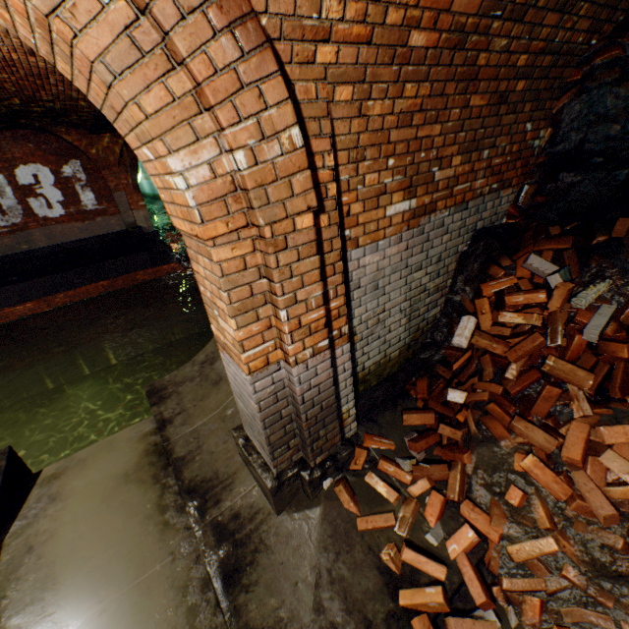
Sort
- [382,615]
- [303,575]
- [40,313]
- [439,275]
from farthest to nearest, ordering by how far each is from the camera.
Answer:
[40,313] > [439,275] > [303,575] > [382,615]

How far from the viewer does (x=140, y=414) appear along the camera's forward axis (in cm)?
1200

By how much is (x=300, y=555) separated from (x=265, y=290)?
2158mm

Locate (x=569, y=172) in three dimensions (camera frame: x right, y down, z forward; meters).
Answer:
(2.87, -1.60, 3.53)

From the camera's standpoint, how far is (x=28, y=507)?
11.7ft

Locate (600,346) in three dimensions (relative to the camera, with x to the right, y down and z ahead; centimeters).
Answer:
(231, 26, 253)

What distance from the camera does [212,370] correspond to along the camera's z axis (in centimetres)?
477

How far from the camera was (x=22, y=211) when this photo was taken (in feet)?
39.6

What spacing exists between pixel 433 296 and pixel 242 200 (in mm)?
2536

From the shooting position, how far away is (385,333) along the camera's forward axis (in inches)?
128

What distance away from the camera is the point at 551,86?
3.33m

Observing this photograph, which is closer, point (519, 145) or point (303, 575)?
point (303, 575)

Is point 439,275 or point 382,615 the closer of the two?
point 382,615

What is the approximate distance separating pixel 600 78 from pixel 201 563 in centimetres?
616

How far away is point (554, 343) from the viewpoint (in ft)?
8.38

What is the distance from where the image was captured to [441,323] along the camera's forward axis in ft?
12.2

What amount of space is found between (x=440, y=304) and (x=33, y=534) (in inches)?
194

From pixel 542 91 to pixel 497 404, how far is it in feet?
10.6

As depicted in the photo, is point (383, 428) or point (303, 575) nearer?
point (303, 575)

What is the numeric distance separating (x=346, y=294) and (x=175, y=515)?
2.79 m

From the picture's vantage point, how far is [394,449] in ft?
10.3

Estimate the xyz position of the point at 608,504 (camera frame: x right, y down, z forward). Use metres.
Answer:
(1.90, 1.23, 2.03)

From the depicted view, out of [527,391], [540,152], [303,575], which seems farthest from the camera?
[540,152]
